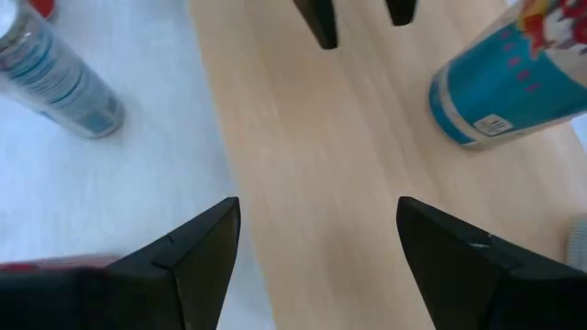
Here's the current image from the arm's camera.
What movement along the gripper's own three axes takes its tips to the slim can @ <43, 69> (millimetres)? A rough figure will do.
left by 165 mm, up by 47 mm, forward by 96 mm

